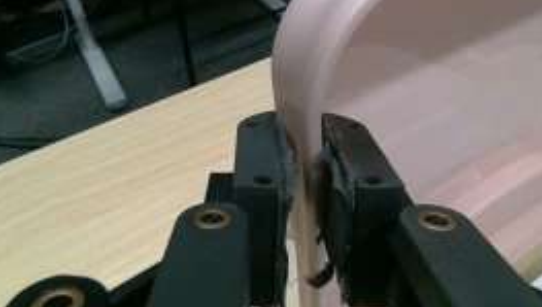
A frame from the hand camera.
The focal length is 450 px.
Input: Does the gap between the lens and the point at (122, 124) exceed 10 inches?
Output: yes
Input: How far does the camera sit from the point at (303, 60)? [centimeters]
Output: 9.1 centimeters
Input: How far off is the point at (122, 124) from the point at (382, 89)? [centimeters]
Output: 37.2 centimeters
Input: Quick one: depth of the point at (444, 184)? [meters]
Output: 0.210 meters
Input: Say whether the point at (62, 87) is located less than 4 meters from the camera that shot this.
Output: yes
